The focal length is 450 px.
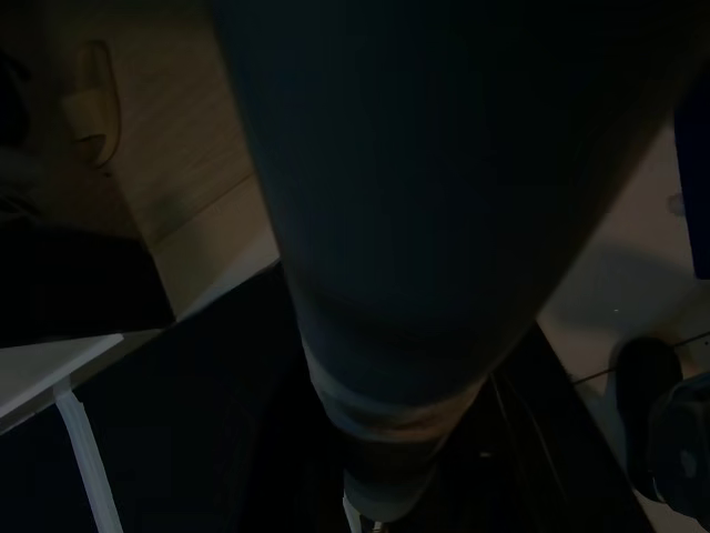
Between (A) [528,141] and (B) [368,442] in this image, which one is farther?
(B) [368,442]

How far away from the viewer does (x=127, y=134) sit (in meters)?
0.915

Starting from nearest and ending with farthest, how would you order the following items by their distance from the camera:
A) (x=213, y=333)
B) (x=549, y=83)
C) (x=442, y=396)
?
(x=549, y=83)
(x=442, y=396)
(x=213, y=333)

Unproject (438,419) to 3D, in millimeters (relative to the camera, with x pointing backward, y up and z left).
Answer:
(-62, -21, -12)

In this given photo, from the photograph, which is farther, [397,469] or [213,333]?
[213,333]

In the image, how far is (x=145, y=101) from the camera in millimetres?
900

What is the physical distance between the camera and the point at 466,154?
37 mm

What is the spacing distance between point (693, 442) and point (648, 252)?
36.4cm

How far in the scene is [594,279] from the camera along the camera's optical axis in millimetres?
586

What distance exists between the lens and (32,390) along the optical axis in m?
0.849

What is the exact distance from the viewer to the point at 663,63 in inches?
1.40

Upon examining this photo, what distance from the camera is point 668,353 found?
0.555 metres

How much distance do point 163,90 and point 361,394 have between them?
0.983 meters

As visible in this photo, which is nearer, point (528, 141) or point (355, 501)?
point (528, 141)

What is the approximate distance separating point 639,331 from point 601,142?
0.640 m

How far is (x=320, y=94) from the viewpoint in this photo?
3.7 cm

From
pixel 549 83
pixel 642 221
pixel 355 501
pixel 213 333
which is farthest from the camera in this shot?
pixel 213 333

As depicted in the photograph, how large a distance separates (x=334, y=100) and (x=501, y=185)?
16 millimetres

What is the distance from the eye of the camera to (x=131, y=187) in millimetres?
905

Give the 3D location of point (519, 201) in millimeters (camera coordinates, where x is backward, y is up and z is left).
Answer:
(-41, 6, -15)

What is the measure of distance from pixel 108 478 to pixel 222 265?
0.495m

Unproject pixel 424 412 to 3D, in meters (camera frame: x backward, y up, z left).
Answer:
(-0.061, -0.020, -0.009)

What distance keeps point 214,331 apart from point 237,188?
0.263 meters
